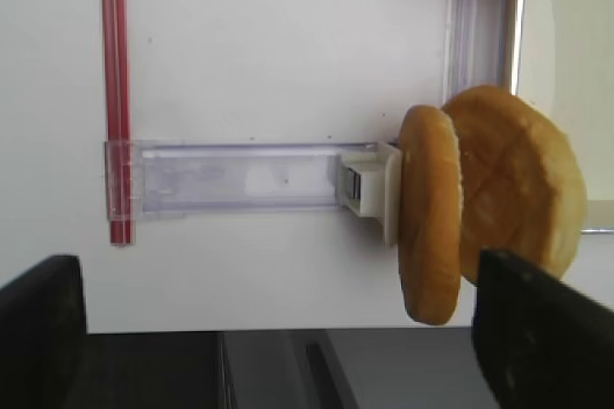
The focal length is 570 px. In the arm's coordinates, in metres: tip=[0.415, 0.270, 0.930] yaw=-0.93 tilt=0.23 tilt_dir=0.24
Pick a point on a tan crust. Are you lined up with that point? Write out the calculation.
Tan crust: at (432, 183)
Spot straight below the gripper: (245, 164)
Offset right in the picture: about 0.063 m
Offset up in the picture: about 0.007 m, after correcting for the viewing angle (in raw pixels, the point is below the landing spot)
Picture right, in the arm's axes = (cos(yaw), sin(yaw)) = (cos(-0.93), sin(-0.93)) = (0.598, -0.802)
Picture up, in the arm's axes = (-sin(yaw), cos(yaw)) = (0.802, 0.598)
Move = offset right * picture right + offset up * picture up = 0.063 * (0.598, -0.802) + 0.007 * (0.802, 0.598) = (0.043, -0.046) m
Target = tip + move = (0.415, 0.270) + (0.043, -0.046) = (0.458, 0.224) m
Distance to move = sqrt(0.043^2 + (-0.046)^2) = 0.063 m
Lined up (within 0.02 m)? 0.063 >= 0.02, so no
